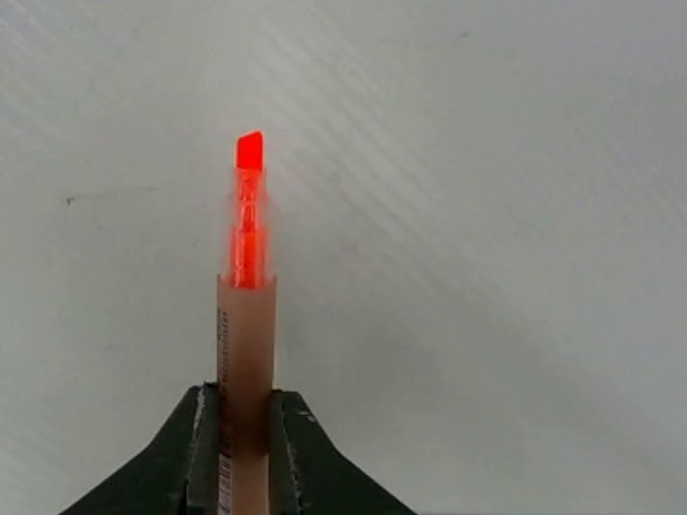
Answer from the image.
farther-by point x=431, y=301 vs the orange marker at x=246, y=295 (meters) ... 0.056
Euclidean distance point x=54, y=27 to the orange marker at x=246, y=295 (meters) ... 0.069
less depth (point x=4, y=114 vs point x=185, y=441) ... point x=185, y=441
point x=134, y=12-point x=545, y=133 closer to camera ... point x=134, y=12
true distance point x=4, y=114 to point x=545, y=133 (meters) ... 0.116
